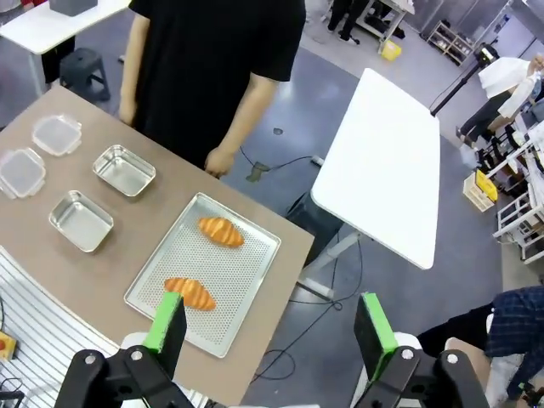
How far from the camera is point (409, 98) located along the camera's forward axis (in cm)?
173.9

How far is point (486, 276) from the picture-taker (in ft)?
8.19

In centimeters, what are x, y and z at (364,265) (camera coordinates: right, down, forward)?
(64.5, 39.2, 209.1)

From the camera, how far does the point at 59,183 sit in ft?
2.64

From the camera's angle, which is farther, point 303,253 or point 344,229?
point 344,229

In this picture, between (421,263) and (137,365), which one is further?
(421,263)

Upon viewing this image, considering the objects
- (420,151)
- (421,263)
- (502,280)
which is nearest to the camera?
(421,263)

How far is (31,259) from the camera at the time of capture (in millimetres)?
676

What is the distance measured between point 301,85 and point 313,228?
1788 mm

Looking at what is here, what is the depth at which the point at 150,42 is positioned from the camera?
801 millimetres

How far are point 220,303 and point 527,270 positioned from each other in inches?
152.05

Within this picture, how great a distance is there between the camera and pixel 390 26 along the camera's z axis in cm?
380.7

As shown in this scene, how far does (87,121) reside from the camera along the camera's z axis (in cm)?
93.9

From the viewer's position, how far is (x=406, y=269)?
2.20 meters

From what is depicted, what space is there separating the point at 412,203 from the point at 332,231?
489 mm

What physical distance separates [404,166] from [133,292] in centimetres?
126.0

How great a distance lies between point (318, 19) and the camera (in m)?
3.88

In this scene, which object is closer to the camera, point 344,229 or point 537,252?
point 344,229

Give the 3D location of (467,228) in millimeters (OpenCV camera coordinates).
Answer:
(1986, 184, 2704)

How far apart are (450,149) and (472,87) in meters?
2.94

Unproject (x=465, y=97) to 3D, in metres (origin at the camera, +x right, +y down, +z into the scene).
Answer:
(3.385, -1.983, 4.429)

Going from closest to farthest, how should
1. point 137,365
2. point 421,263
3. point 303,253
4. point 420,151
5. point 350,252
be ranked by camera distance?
point 137,365, point 303,253, point 421,263, point 420,151, point 350,252

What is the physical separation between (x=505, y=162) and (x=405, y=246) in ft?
9.29
